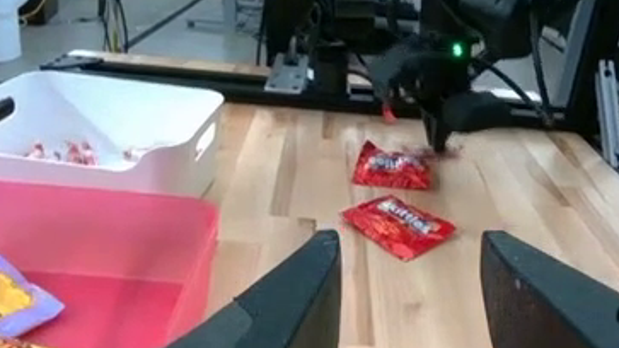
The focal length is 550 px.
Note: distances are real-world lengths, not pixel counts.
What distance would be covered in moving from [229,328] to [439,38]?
51.9 cm

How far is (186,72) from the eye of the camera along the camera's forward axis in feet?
2.640

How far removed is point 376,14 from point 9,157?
439 millimetres

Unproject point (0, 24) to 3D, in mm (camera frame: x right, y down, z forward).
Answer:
(-1827, -892, 3431)

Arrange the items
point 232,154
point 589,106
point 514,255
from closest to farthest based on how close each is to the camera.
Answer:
point 514,255 → point 232,154 → point 589,106

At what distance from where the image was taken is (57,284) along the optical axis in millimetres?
404

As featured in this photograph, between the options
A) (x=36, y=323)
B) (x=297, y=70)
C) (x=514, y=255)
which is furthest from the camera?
(x=297, y=70)

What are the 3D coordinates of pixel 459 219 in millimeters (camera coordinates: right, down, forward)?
(144, 43, 518)

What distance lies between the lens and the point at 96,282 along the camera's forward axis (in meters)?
0.408

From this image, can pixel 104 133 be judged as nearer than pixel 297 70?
Yes

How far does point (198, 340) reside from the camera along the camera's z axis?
0.066 meters

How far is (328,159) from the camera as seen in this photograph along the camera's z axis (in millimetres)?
615

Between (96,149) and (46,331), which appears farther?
(96,149)

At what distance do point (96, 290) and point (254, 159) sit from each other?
241 mm

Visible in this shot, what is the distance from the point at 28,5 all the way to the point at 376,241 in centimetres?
409.0

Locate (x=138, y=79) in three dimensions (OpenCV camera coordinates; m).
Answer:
(-0.228, -0.129, 0.768)

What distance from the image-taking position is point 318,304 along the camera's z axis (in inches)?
3.08

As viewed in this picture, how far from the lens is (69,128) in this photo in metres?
0.574

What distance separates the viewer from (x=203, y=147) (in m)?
0.493

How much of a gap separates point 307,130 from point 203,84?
6.97 inches

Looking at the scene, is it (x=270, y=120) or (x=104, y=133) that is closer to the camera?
(x=104, y=133)

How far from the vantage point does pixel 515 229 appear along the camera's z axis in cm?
50.7
